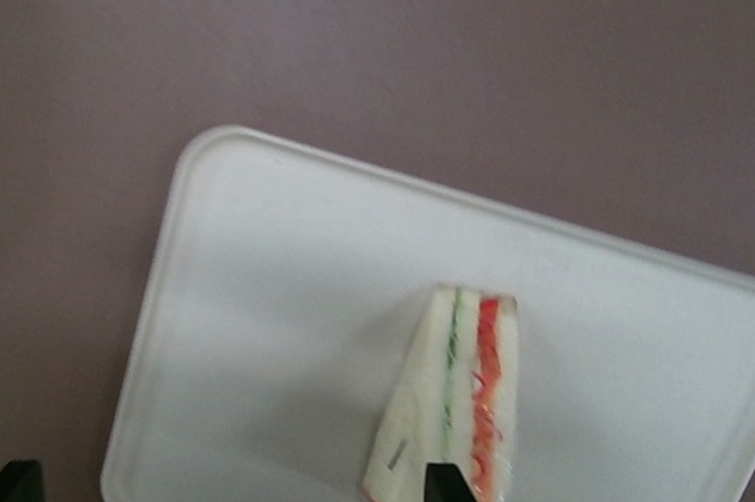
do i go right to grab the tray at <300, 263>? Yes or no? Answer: yes
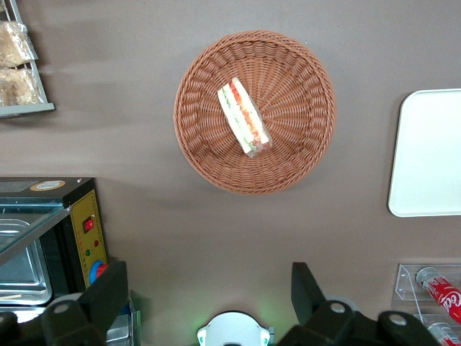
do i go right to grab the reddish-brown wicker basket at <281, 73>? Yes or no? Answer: yes
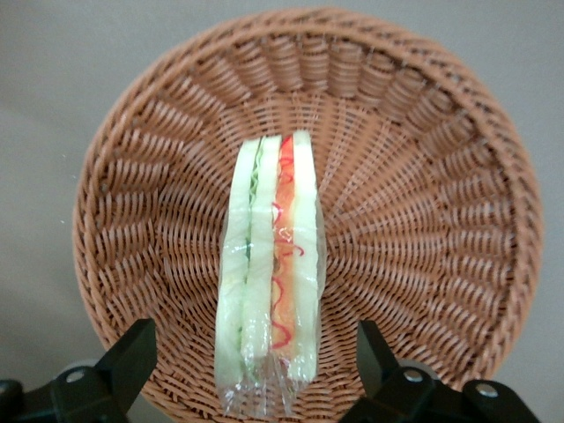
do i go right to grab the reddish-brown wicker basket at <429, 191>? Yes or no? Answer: yes
